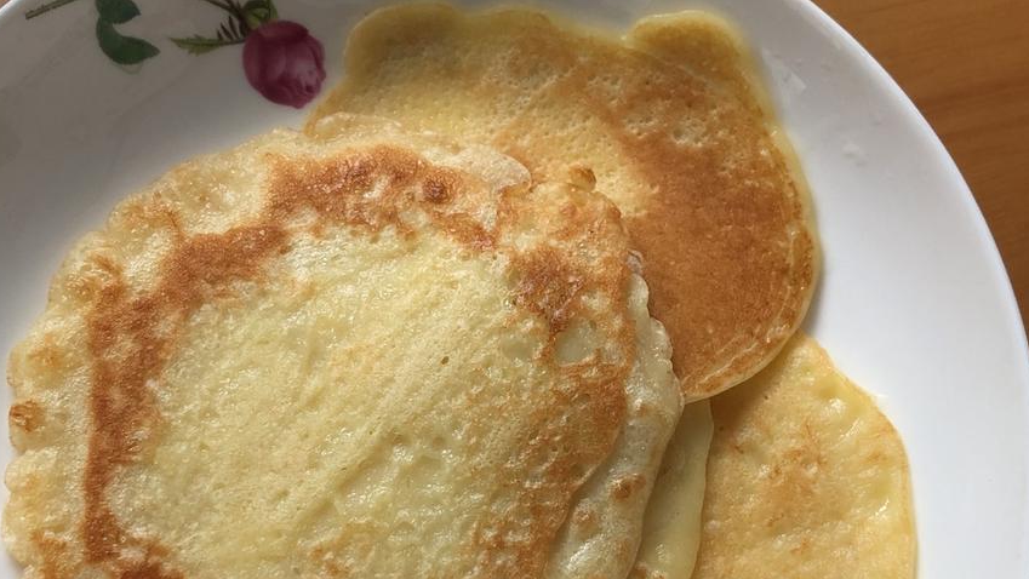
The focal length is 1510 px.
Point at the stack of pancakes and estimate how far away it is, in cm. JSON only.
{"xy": [476, 442], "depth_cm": 25.2}
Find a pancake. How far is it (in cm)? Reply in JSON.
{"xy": [333, 446], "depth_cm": 25.5}
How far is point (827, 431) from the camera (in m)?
0.262
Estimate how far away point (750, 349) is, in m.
0.261
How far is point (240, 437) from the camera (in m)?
0.259
